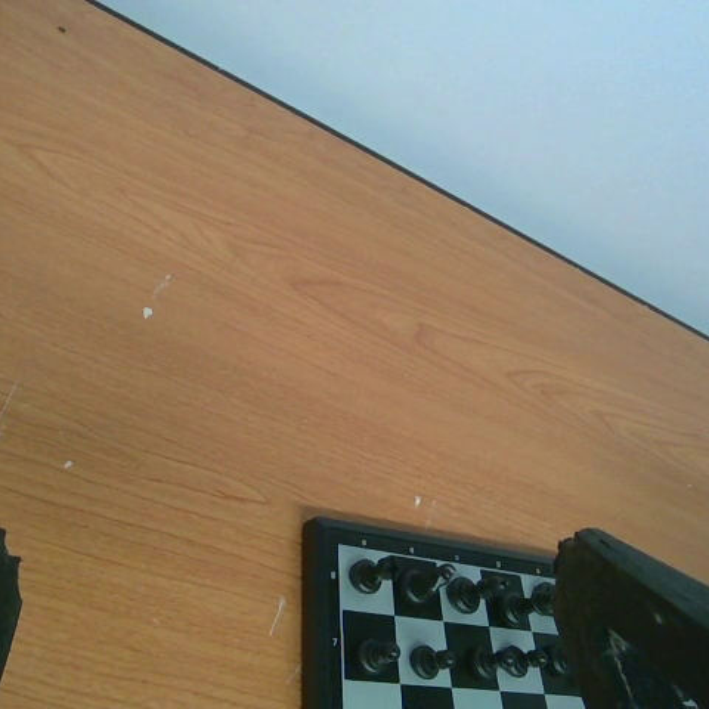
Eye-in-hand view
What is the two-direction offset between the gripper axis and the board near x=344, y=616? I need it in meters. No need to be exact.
0.03 right, then 0.17 down
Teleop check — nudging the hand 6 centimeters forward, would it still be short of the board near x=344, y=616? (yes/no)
Yes
